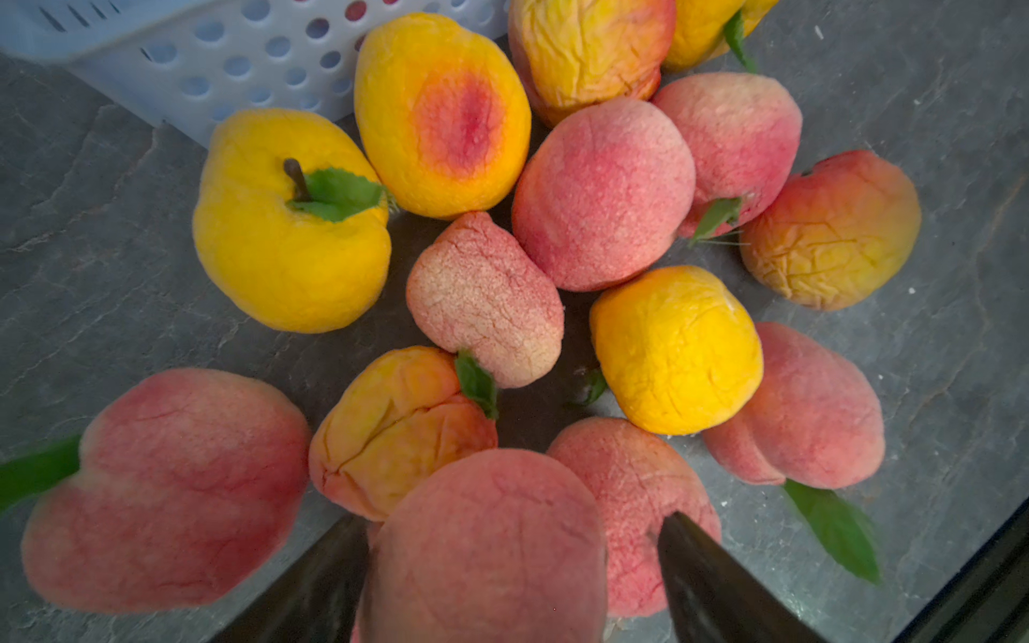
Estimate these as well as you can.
Does dragging the orange-pink peach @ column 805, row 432 rightward take it away from the middle of the image? -> Yes.
Which direction, left or right, would you tug the leaf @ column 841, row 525 to get it nearer the middle of the image? -> Left.
